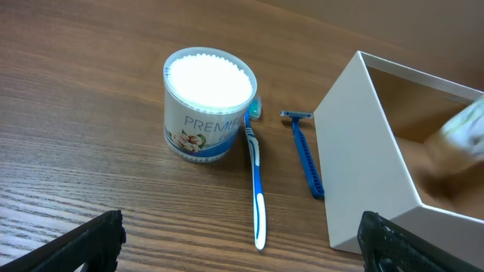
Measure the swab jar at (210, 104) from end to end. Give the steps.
True span ~ 10.8 cm
Edges: (210, 48), (210, 161)
Span in the image = 161 - 48 = 113 px
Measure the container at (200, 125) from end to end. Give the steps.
True span ~ 10.8 cm
Edges: (210, 48), (210, 161)
Span in the image = 161 - 48 = 113 px
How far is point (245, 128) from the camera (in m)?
0.284
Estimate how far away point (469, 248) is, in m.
0.183
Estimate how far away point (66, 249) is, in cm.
6.6
